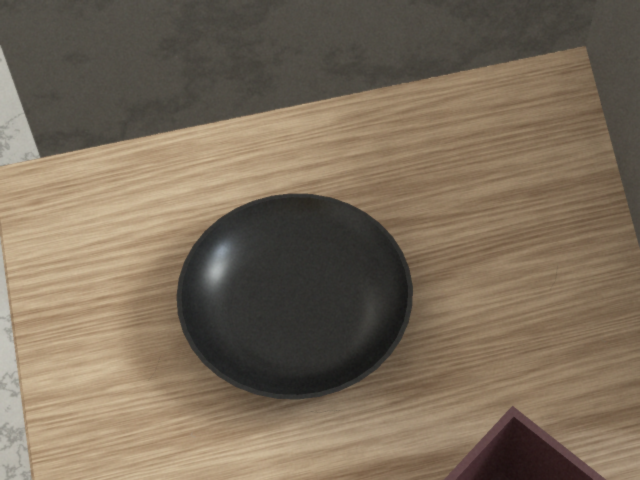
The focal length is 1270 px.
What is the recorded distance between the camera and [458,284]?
2.623 feet

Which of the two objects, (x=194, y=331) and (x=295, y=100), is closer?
(x=194, y=331)

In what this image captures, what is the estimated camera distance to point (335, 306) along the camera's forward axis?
2.587ft

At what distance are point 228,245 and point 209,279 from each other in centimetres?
2.6

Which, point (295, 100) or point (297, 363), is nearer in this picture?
point (297, 363)

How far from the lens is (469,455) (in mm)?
655

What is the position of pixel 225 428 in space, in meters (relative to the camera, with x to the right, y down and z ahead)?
(-0.056, 0.111, 0.751)

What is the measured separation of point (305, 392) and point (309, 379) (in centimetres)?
1.9

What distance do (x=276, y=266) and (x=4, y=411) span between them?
33.76 inches

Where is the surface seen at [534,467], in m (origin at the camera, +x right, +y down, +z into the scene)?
(0.117, 0.124, 0.691)

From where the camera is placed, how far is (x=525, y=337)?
0.779 metres

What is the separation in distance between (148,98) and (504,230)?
573 millimetres

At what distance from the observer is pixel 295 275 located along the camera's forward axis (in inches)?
31.53

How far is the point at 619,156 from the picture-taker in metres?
0.838

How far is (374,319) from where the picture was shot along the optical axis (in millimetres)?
778

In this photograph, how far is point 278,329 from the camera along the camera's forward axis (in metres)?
0.781

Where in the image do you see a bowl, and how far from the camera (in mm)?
(294, 296), 793 mm

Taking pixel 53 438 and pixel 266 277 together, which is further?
pixel 266 277
